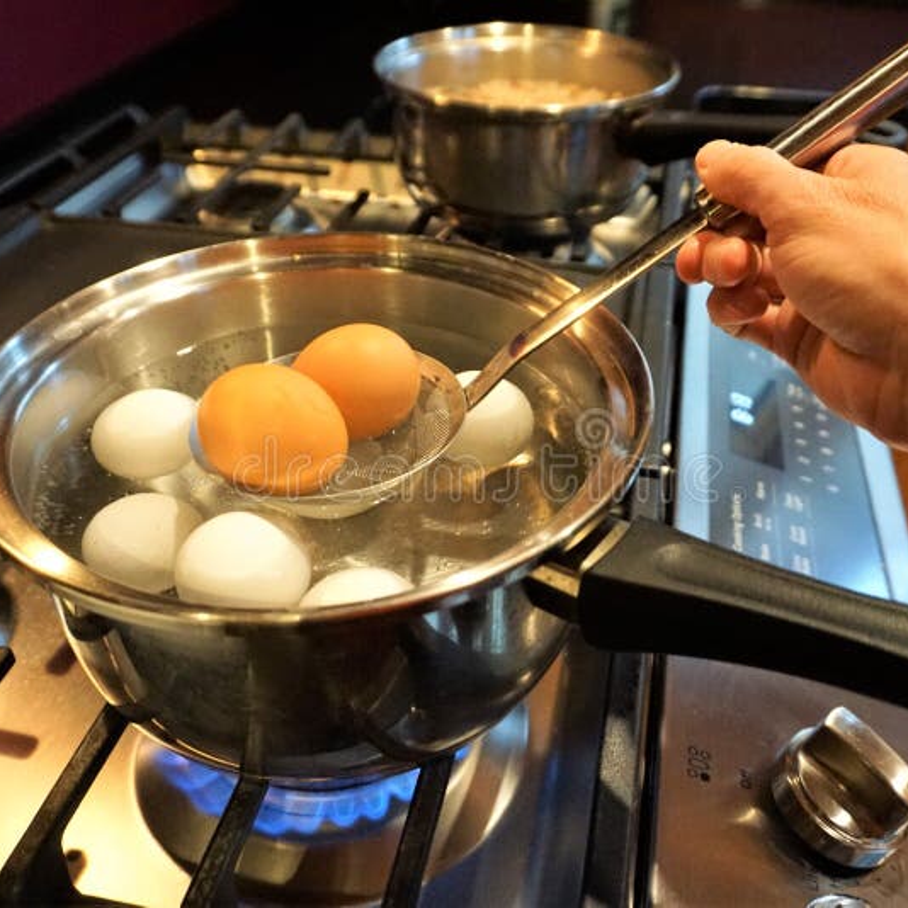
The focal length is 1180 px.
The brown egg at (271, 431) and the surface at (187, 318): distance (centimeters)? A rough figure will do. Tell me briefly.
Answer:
Around 10 cm.
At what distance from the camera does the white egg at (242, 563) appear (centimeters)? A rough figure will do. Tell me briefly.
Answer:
Looks like 41 cm.
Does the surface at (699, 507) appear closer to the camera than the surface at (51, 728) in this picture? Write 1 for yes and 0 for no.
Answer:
0
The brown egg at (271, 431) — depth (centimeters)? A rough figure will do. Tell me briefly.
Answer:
Maybe 44 cm.
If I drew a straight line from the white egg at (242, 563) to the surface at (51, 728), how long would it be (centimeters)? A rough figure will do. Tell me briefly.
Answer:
Close to 12 cm.
